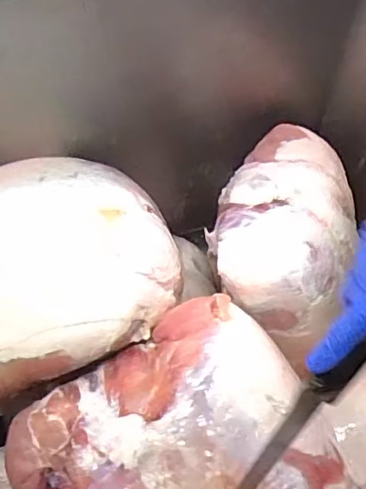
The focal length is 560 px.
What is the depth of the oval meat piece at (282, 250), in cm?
67.1
